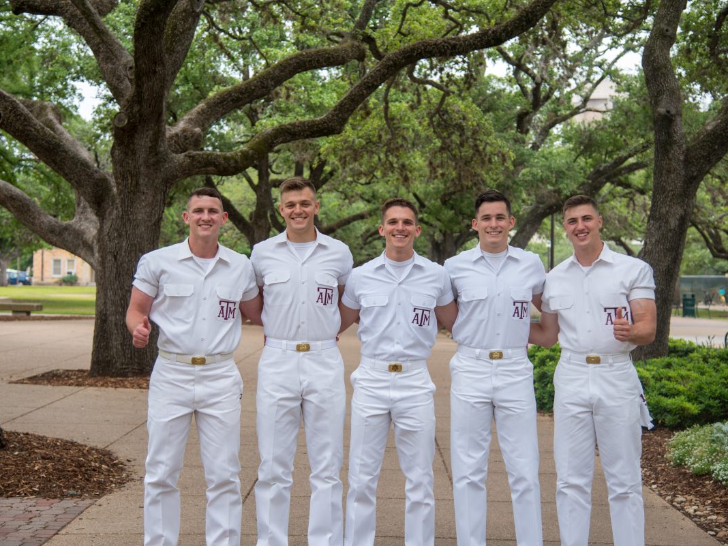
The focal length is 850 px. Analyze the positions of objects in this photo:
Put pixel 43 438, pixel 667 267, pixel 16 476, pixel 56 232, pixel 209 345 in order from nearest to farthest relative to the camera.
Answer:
pixel 209 345
pixel 16 476
pixel 43 438
pixel 667 267
pixel 56 232

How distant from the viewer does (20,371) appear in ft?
46.0

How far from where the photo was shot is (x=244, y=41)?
1977cm

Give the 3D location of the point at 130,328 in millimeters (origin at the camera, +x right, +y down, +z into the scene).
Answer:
(-1348, 323, 4910)

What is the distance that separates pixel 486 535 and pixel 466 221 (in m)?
22.3

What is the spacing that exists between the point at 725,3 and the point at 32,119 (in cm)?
1086

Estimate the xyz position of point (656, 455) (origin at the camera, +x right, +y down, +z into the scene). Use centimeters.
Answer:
(280, 174, 813)

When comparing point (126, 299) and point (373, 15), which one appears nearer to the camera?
point (126, 299)

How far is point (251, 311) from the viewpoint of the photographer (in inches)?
207

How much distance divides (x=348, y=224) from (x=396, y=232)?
2975cm

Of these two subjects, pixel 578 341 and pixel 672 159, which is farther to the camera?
pixel 672 159

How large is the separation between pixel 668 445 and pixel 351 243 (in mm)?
29947

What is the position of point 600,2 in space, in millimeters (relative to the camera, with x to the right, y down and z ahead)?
(3987, -4569, 14359)

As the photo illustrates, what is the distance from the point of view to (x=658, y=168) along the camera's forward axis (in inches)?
461

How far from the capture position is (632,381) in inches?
190

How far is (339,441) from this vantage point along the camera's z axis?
497cm

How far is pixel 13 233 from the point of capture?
147 feet

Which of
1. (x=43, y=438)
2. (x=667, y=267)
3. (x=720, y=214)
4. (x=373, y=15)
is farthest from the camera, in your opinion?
(x=720, y=214)

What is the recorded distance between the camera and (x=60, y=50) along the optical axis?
81.7 ft

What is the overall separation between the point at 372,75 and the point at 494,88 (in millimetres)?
15079

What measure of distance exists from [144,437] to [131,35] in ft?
58.5

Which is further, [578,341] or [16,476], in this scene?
[16,476]

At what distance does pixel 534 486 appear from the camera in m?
4.86
